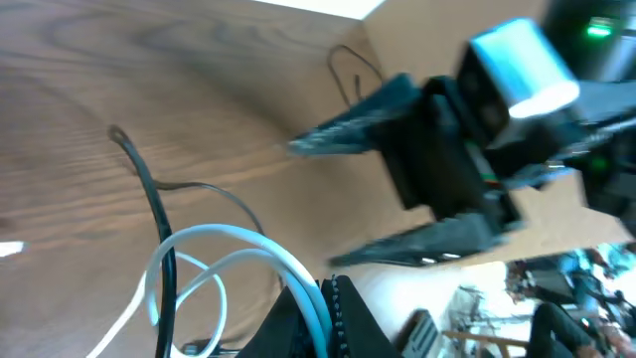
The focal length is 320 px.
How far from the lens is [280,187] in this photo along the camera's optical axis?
544mm

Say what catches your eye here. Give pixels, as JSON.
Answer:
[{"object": "white cable", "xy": [224, 229]}]

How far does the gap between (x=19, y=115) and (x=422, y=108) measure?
0.399 meters

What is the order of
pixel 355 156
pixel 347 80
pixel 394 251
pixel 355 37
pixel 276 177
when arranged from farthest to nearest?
pixel 355 37
pixel 347 80
pixel 355 156
pixel 276 177
pixel 394 251

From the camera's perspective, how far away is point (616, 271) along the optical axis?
207.9 centimetres

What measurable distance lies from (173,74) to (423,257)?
1.471ft

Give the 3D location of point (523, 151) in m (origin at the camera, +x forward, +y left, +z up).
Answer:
(0.162, -0.102, 0.014)

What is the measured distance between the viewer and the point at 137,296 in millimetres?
351

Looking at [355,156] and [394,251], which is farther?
[355,156]

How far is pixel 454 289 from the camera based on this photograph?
83.4 centimetres

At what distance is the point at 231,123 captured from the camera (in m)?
0.517

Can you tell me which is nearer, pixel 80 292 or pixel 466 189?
pixel 466 189

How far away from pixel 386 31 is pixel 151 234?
842mm

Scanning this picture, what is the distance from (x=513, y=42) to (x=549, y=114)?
3.3 centimetres

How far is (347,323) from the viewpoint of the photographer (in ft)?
0.217

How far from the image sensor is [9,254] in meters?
0.294

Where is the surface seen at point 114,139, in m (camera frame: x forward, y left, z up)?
(0.389, 0.250, 0.048)

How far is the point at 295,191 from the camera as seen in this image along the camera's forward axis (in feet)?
1.850
